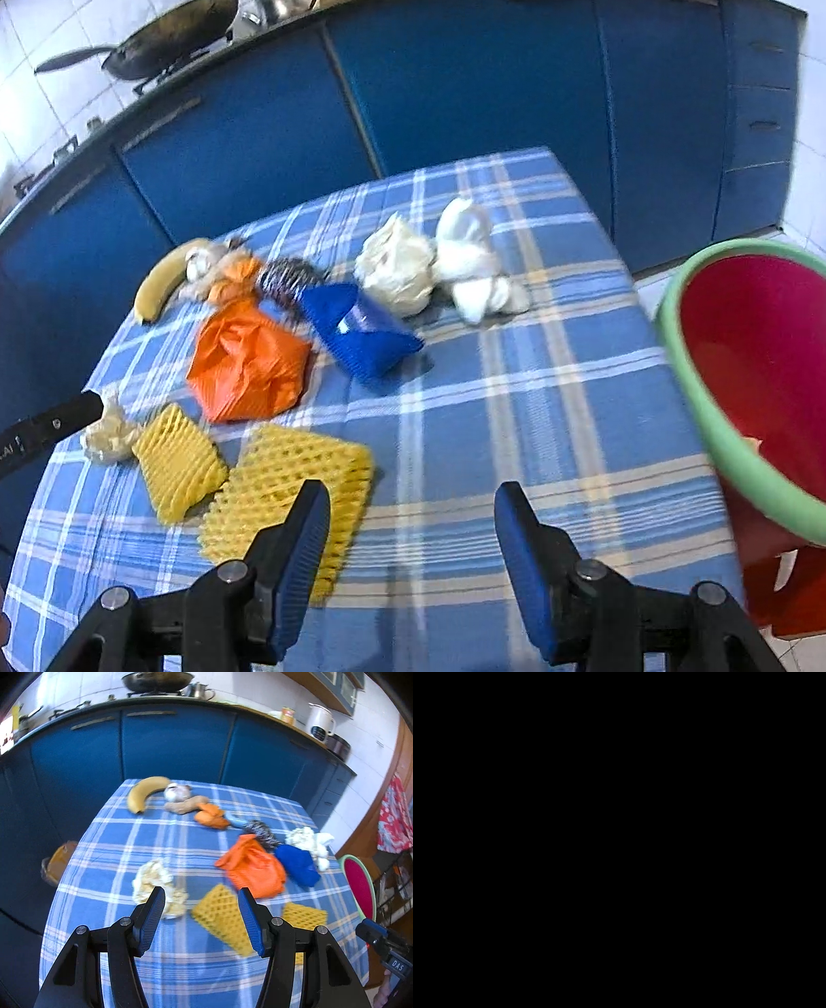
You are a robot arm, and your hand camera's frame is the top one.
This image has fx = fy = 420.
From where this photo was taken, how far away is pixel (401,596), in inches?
Around 6.0 in.

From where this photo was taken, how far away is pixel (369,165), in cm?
Roughly 66.2 cm.

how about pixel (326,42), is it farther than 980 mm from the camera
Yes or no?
no

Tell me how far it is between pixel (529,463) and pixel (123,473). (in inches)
approx 11.7 in

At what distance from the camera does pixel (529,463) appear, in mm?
182 mm, roughly.

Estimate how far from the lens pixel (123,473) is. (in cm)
Roughly 25.8 cm.

